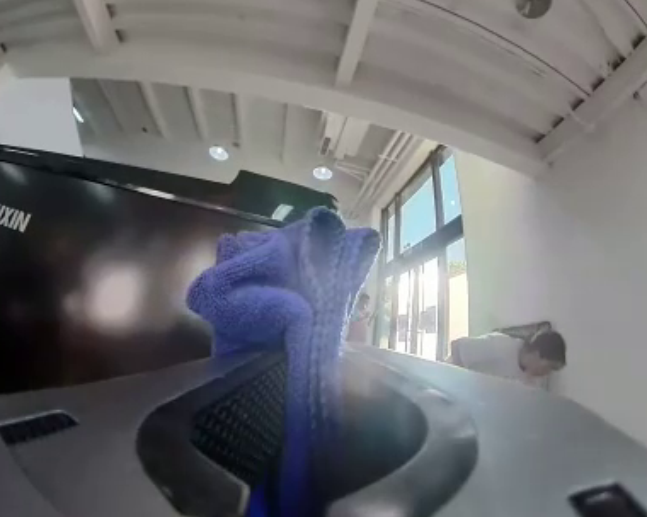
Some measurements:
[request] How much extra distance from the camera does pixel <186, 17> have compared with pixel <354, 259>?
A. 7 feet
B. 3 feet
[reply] B
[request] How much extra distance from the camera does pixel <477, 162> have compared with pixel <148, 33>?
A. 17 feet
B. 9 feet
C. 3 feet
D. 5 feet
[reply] D
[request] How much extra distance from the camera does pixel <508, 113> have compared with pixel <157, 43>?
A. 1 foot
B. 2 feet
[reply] A
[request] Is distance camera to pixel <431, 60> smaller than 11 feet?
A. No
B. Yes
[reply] B
